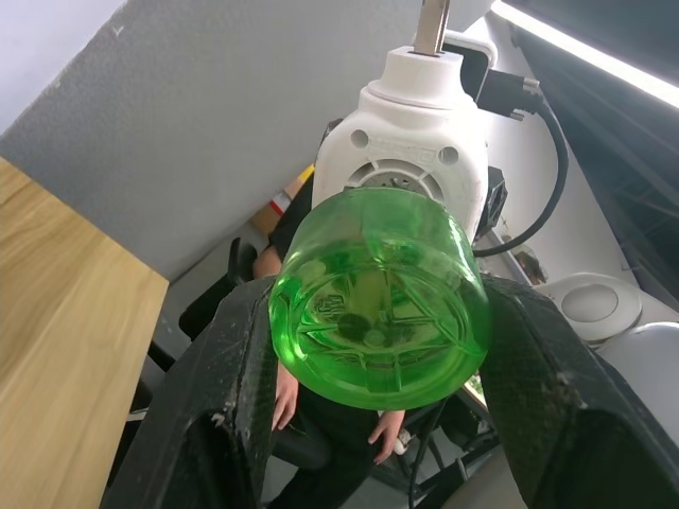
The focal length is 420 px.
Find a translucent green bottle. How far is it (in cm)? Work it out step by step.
Location: (380, 317)
Edges: (379, 188), (379, 408)
Span in pixels = 408 - 188 = 220 px
Real span ≈ 4.9 cm
Depth = focal length × real span / span in pixels = 420 × 4.9 / 220 = 9.4 cm
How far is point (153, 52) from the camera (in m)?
0.621
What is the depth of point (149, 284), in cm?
52.2
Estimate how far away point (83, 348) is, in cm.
37.6
